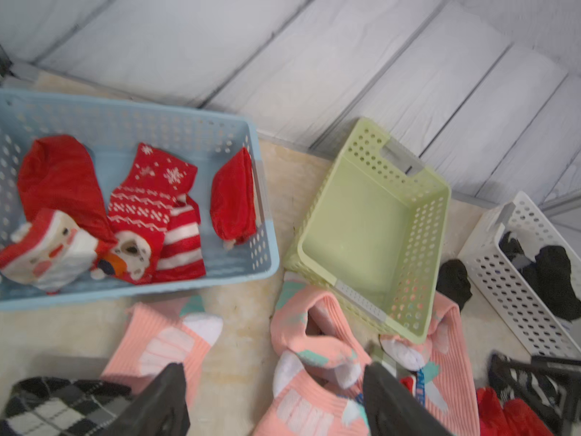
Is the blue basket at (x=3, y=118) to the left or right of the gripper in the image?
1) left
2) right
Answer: 1)
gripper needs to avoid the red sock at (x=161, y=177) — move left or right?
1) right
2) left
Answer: 1)
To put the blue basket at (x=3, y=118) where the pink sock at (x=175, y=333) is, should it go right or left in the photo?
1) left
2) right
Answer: 2)
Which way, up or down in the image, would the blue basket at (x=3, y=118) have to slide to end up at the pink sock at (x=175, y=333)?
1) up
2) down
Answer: 2)
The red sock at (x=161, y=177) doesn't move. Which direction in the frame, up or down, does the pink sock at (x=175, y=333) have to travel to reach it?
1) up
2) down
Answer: 1)
